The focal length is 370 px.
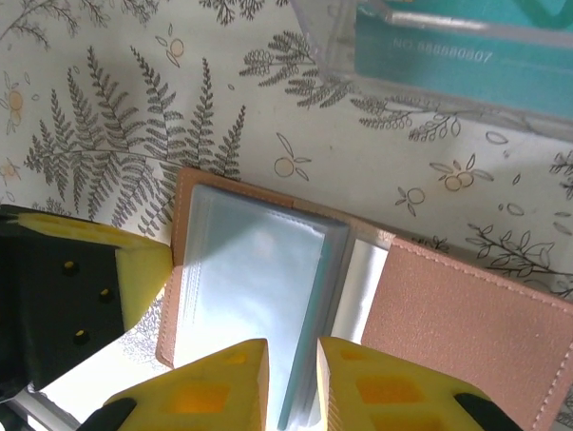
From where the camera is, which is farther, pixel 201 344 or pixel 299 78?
pixel 201 344

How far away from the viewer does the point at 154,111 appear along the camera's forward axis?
0.17m

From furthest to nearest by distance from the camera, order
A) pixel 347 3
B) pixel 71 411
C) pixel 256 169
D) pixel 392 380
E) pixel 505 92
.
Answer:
pixel 71 411 > pixel 256 169 > pixel 347 3 > pixel 505 92 > pixel 392 380

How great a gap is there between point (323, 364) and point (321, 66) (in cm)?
10.5

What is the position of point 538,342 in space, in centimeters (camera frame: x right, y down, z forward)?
(7.0, 3.5, 10.1)

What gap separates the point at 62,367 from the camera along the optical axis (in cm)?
13.7

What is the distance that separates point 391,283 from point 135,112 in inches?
5.61

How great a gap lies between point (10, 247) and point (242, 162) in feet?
0.29

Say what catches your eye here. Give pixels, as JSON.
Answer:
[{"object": "clear plastic tray", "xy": [329, 44]}, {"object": "teal credit card", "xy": [458, 67]}]

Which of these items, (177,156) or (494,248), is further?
(177,156)

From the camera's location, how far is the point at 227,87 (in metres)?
0.16

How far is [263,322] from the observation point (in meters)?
0.15

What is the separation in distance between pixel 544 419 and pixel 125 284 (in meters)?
0.14

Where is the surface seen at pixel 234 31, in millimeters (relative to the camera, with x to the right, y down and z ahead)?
(-21, -75, 150)

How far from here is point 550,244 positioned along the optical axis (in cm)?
11.5

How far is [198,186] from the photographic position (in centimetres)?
16.0

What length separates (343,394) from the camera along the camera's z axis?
2.52 inches

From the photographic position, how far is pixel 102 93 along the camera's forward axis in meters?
0.19
